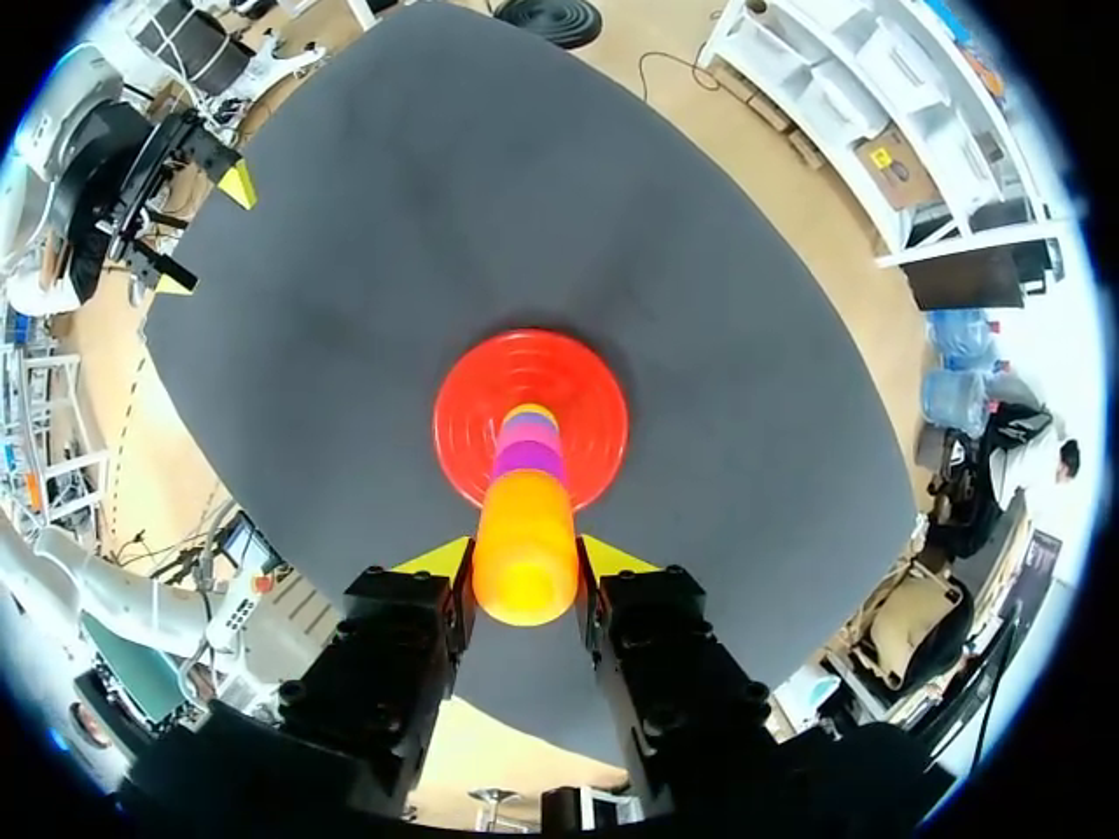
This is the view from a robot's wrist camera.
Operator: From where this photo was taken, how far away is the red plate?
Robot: ~305 mm
